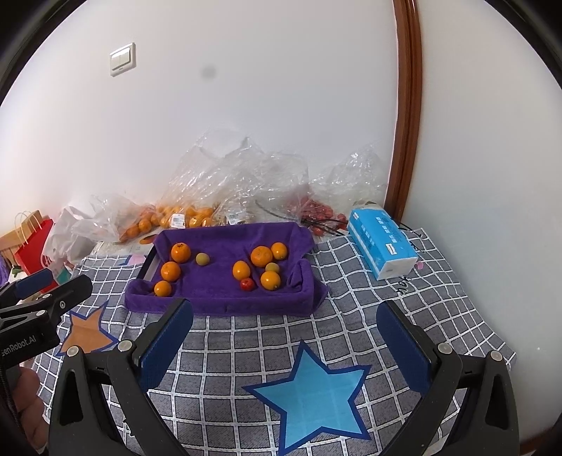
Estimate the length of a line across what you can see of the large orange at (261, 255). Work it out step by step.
Physical span ≈ 4.1 cm
Edges: (253, 264), (269, 248)
Span in the image = √((269 − 253)² + (264 − 248)²) = 23 px
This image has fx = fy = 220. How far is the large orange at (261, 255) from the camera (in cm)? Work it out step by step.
Depth = focal length × physical span ÷ span in the image = 220 × 4.1 ÷ 23 = 39.2 cm
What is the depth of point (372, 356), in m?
0.260
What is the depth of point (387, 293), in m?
0.347
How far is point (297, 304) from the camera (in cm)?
32.1
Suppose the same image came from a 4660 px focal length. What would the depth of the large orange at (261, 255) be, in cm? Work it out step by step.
Depth = focal length × physical span ÷ span in the image = 4660 × 4.1 ÷ 23 = 830.7 cm
